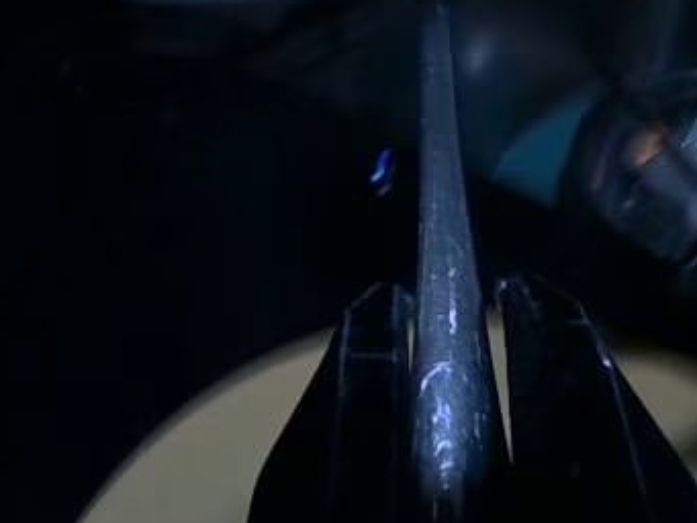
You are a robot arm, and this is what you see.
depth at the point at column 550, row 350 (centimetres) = 8.2
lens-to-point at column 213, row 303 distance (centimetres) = 30.5
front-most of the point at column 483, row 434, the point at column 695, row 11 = point at column 483, row 434
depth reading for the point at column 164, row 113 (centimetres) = 41.5
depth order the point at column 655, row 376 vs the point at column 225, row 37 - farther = point at column 225, row 37
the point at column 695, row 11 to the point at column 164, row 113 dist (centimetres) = 53.1
